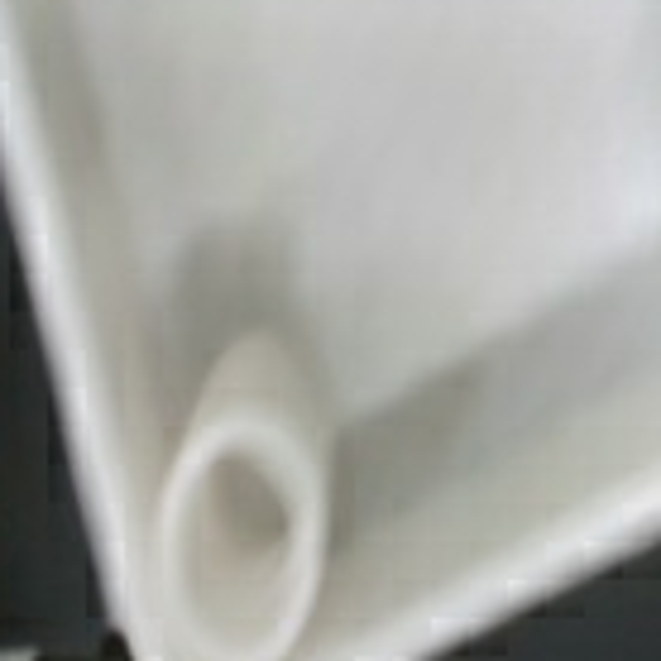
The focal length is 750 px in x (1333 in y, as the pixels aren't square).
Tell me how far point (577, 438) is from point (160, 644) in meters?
0.096

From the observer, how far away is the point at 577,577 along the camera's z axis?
186 millimetres

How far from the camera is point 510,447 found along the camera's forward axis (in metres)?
0.180

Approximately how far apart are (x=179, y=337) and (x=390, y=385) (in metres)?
0.049

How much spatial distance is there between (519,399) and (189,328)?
0.257 ft

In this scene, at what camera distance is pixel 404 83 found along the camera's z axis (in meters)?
0.167

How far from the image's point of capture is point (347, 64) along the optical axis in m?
0.166

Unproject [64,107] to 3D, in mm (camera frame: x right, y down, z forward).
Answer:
(-54, -26, 161)

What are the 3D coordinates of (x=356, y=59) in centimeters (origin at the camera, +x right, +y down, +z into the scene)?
(0.6, -3.4, 16.6)

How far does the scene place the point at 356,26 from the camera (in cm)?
16.5

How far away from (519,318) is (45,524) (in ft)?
0.383

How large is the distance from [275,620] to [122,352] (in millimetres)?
47

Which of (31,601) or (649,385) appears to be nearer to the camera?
(649,385)

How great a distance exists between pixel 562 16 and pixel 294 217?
0.213ft

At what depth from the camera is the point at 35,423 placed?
0.185 meters

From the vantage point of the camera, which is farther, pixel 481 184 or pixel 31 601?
pixel 31 601

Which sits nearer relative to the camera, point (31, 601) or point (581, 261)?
point (581, 261)

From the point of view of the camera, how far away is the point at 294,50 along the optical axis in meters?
0.166

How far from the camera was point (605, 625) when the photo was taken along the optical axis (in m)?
0.189

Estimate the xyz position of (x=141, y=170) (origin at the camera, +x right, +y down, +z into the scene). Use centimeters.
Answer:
(-4.2, -2.0, 17.3)

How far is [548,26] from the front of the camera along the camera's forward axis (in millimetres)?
163
